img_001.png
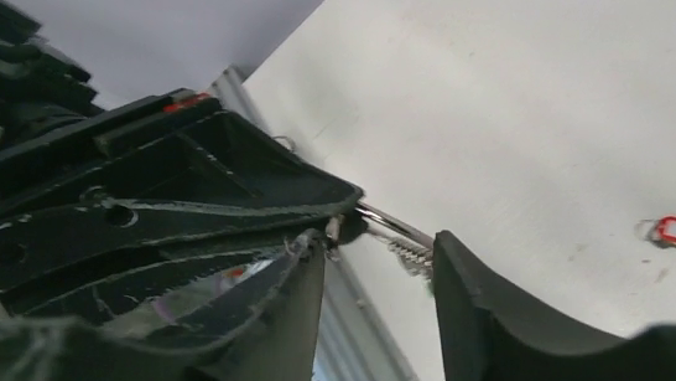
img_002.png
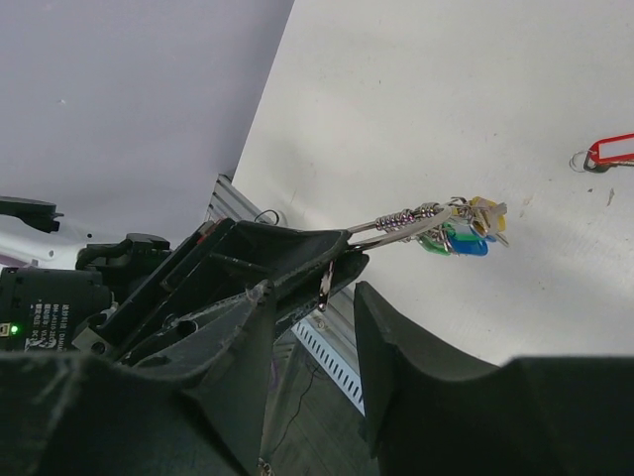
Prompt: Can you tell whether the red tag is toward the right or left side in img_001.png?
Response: Right.

